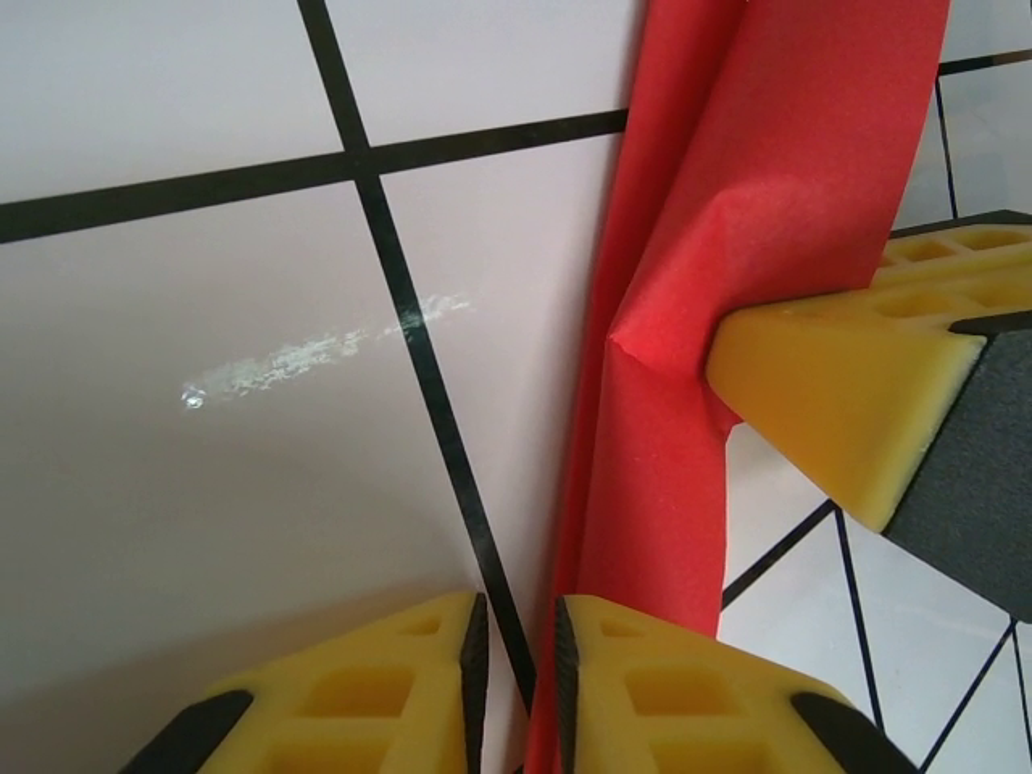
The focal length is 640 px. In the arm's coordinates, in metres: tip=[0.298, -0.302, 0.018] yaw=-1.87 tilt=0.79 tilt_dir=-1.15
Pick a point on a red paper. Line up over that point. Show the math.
Red paper: pixel (779, 112)
Where the gripper would land: (486, 607)
Gap right in the image ≈ 0.043 m
Gap up in the image ≈ 0.082 m
Image right, in the arm's axes = (cos(yaw), sin(yaw)) = (cos(-1.87), sin(-1.87)) = (-0.295, -0.956)
Image up, in the arm's axes = (-sin(yaw), cos(yaw)) = (0.956, -0.295)
Move = gap right × image right + gap up × image up = 0.043 × (-0.295, -0.956) + 0.082 × (0.956, -0.295) = (0.066, -0.065) m
Target = tip + move = (0.298, -0.302) + (0.066, -0.065) = (0.364, -0.367) m
Length of the move = √(0.066² + (-0.065)²) = 0.093 m
Lined up already (within 0.02 m)? 0.093 ≥ 0.02, so no
